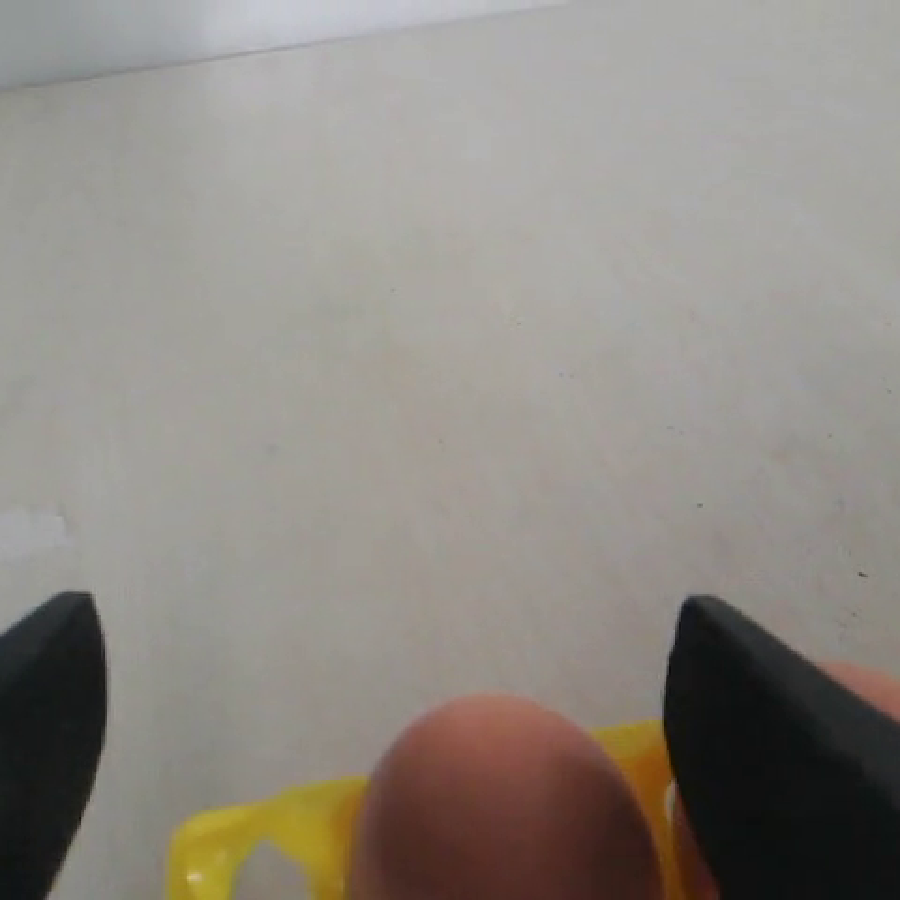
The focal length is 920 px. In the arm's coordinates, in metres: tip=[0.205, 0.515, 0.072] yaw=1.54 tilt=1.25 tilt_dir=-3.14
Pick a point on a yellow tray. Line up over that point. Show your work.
Yellow tray: pixel (224, 854)
Going straight down, the gripper lands at: (400, 709)
Offset right in the image: about -0.032 m
Offset up in the image: about 0.000 m
Image right, in the arm's axes = (cos(yaw), sin(yaw)) = (cos(1.54), sin(1.54)) = (0.031, 1.000)
Image up, in the arm's axes = (-sin(yaw), cos(yaw)) = (-1.000, 0.031)
Move = offset right * image right + offset up * image up = -0.032 * (0.031, 1.000) + 0.000 * (-1.000, 0.031) = (-0.001, -0.032) m
Goal = tip + move = (0.205, 0.515) + (-0.001, -0.032) = (0.204, 0.483) m
Distance to move = sqrt((-0.001)^2 + (-0.032)^2) = 0.032 m
Lined up before moving (within 0.02 m)? 0.032 >= 0.02, so no
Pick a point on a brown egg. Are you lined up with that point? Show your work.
Brown egg: pixel (486, 797)
Going straight down, the gripper lands at: (400, 709)
Offset right in the image: about 0.011 m
Offset up in the image: about -0.017 m
Image right, in the arm's axes = (cos(yaw), sin(yaw)) = (cos(1.54), sin(1.54)) = (0.031, 1.000)
Image up, in the arm's axes = (-sin(yaw), cos(yaw)) = (-1.000, 0.031)
Move = offset right * image right + offset up * image up = 0.011 * (0.031, 1.000) + (-0.017) * (-1.000, 0.031) = (0.017, 0.010) m
Goal = tip + move = (0.205, 0.515) + (0.017, 0.010) = (0.222, 0.525) m
Distance to move = sqrt(0.017^2 + 0.010^2) = 0.01972 m
Lined up (within 0.02 m)? 0.01972 < 0.02, so yes
